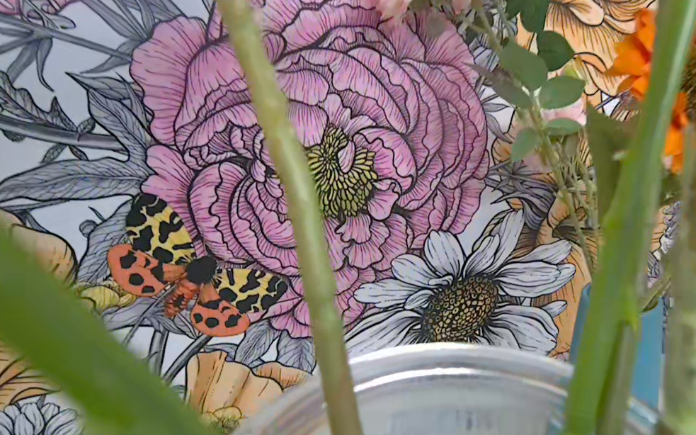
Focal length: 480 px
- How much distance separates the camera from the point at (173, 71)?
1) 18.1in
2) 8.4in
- 1) 18.1in
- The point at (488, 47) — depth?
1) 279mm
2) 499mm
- 2) 499mm
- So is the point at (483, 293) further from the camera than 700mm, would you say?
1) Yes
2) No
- 2) No
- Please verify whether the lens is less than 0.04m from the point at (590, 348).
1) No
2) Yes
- 1) No
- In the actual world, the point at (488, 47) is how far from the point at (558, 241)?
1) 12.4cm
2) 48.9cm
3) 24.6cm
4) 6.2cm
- 3) 24.6cm
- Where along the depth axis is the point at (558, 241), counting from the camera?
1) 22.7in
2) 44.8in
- 1) 22.7in
